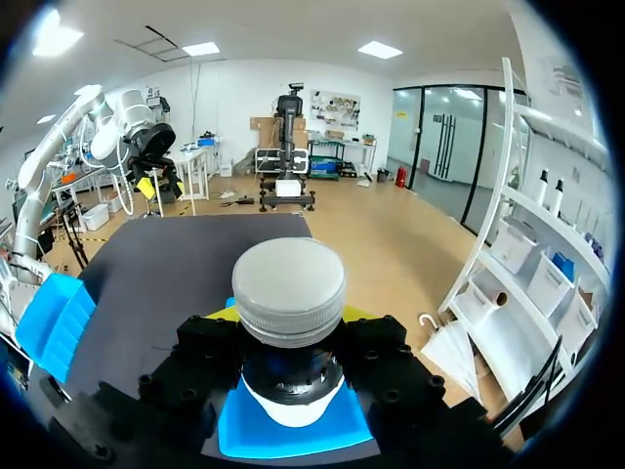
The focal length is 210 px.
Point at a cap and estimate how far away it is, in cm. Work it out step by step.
Pixel: (289, 283)
Endpoints: (233, 292), (345, 292)
Apparent size = 345 - 233 = 112 px
Real size ≈ 4.0 cm
Distance from the camera = focal length * real size / apparent size = 210 * 4.0 / 112 = 7.5 cm
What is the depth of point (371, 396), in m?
0.05
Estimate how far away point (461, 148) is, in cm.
238.8
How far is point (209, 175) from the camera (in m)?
3.48
